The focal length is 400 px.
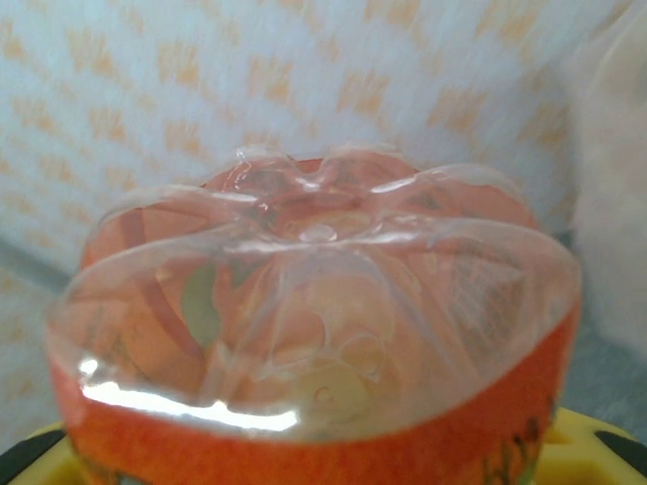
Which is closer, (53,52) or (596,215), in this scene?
(596,215)

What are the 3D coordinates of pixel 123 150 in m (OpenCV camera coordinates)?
(-0.260, -0.114, 0.501)

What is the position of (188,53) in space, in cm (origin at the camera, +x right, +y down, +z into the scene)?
(-13.7, -18.4, 38.7)

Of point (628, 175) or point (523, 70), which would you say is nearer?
point (628, 175)

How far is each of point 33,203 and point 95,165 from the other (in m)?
0.181

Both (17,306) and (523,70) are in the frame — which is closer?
(523,70)

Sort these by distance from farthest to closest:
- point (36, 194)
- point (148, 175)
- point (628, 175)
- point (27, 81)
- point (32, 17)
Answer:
1. point (36, 194)
2. point (148, 175)
3. point (27, 81)
4. point (32, 17)
5. point (628, 175)

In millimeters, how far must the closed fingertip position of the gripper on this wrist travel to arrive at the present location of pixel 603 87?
203

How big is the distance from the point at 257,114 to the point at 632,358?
447 millimetres

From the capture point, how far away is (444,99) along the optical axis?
385 mm

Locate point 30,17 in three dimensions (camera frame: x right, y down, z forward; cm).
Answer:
(-29.0, -21.6, 38.3)

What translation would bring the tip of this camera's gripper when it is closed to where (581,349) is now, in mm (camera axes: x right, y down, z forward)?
(259, 77, 307)

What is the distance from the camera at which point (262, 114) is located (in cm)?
43.1

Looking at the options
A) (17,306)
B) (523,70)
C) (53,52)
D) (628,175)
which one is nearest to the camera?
(628,175)

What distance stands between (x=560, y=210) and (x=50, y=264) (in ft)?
2.863

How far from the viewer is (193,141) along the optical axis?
0.475m

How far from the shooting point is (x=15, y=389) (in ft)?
2.244

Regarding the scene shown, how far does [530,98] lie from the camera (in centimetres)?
36.9

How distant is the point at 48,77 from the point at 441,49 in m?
0.420

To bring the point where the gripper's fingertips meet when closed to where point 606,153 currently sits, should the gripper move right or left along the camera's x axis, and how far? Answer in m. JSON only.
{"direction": "right", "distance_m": 0.119}

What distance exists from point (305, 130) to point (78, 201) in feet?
1.299

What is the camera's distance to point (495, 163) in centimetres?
43.1

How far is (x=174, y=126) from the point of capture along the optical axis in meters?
0.462

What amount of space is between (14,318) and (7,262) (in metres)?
0.104

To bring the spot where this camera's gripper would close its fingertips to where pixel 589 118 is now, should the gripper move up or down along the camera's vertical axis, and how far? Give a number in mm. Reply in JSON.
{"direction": "up", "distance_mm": 91}

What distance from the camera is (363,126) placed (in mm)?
423

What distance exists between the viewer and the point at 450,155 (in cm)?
43.2
